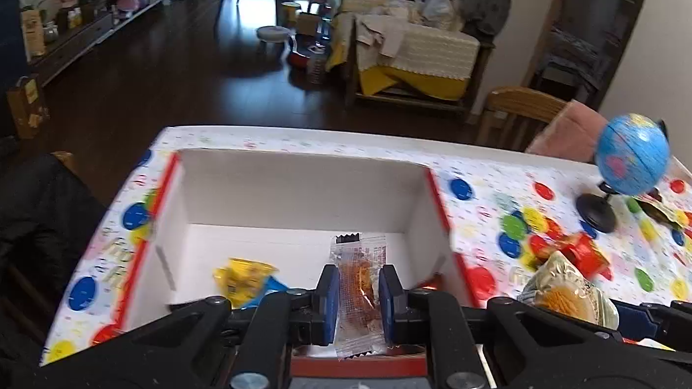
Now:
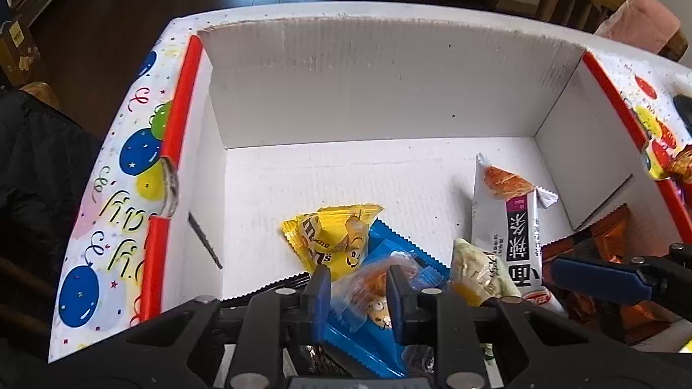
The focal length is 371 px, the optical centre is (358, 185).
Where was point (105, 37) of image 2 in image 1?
[109, 115]
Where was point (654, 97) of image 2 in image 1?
[550, 198]
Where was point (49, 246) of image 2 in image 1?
[56, 270]
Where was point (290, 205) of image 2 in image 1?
[223, 261]
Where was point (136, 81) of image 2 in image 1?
[136, 169]
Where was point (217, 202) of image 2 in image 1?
[178, 251]
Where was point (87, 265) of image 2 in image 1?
[91, 277]
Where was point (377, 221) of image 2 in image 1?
[270, 276]
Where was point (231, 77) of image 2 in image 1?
[194, 179]
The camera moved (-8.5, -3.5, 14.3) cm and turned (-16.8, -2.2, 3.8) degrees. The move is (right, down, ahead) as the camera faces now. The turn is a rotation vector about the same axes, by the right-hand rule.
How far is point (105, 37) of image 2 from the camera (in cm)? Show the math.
Same point in image 1: (109, 115)
Lens distortion: too large to triangulate
Depth by eye ≈ 146.3 cm
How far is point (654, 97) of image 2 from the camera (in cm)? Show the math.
Same point in image 1: (550, 198)
Lens distortion: too large to triangulate
Depth by eye ≈ 40.3 cm
